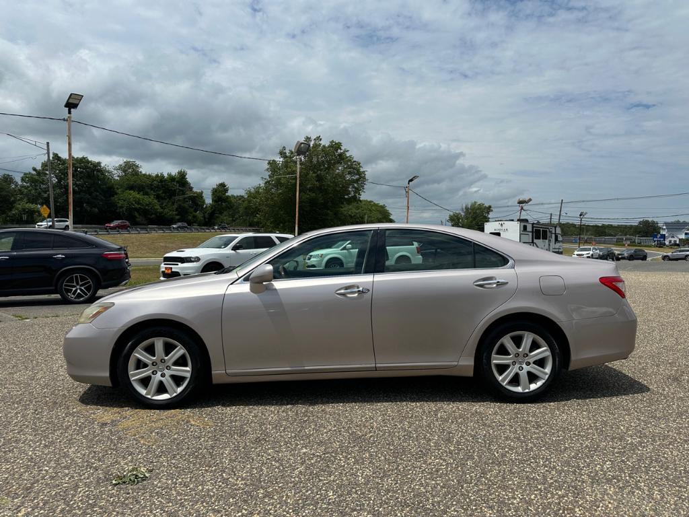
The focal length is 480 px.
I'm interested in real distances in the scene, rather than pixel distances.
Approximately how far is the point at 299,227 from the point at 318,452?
48.0m

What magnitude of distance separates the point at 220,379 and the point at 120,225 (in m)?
72.2

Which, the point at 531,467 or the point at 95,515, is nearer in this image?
the point at 95,515

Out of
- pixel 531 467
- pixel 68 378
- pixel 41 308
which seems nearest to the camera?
pixel 531 467

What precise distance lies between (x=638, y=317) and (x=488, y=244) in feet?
18.0

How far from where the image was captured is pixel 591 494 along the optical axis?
8.40 ft

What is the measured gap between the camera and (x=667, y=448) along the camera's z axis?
308 centimetres

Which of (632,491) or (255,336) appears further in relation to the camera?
(255,336)

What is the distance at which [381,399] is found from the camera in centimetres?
403

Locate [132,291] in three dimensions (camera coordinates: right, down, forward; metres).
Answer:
(-1.78, 0.27, 4.04)

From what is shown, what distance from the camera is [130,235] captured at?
174ft

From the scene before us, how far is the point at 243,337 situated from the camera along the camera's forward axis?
12.3 ft

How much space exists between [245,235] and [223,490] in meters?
12.2

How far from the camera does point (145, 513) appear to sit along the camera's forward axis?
2416 mm

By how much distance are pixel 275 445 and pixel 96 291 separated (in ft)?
27.1

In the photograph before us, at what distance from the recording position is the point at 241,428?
345cm

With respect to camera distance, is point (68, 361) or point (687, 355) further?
point (687, 355)

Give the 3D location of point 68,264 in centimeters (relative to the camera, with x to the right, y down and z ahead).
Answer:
(-552, 11, 965)

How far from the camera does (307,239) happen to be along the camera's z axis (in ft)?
13.4

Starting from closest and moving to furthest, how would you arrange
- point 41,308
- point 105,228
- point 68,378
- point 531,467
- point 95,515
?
point 95,515
point 531,467
point 68,378
point 41,308
point 105,228

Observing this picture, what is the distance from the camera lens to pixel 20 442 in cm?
323

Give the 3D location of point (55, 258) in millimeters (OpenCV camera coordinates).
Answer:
(-5748, 7, 9578)

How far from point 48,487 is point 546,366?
350 cm
